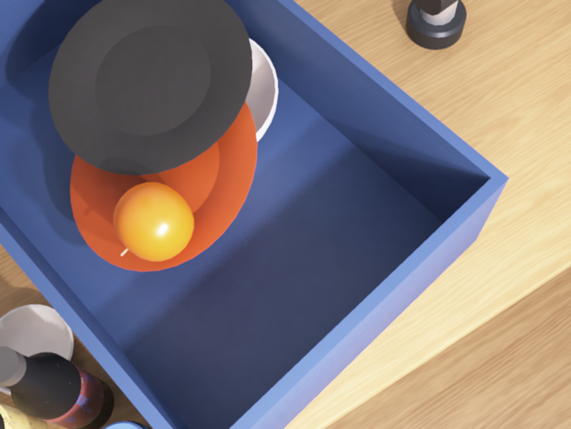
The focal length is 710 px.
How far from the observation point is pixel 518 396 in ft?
5.03

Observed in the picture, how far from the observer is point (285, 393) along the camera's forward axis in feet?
2.04

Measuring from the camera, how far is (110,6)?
0.83 meters

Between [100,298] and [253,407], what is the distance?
0.30 m

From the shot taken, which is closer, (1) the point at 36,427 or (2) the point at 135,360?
(1) the point at 36,427

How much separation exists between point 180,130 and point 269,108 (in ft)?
0.48

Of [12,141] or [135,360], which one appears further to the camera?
[12,141]

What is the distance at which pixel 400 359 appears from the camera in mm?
798

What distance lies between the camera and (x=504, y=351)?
1.57 metres

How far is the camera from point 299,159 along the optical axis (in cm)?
89.8

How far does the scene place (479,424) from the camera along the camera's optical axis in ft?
4.97

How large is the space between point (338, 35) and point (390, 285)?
1.451 ft

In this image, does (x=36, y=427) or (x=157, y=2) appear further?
(x=157, y=2)

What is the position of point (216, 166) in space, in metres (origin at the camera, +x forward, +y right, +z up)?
(0.779, -0.075, 0.052)

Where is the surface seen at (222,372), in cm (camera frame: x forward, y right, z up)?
(80.0, -7.1, -17.6)

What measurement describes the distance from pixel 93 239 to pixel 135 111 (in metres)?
0.15

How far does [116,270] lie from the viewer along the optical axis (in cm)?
85.4

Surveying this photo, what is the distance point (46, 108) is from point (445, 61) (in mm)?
532

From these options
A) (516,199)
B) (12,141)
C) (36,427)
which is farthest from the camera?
(12,141)

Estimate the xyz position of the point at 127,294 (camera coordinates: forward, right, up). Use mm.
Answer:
(842, -186, -95)

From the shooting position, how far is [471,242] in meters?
0.82

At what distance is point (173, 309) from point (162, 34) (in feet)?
1.04

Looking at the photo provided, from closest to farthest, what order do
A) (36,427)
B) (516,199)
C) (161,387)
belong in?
(36,427) → (161,387) → (516,199)
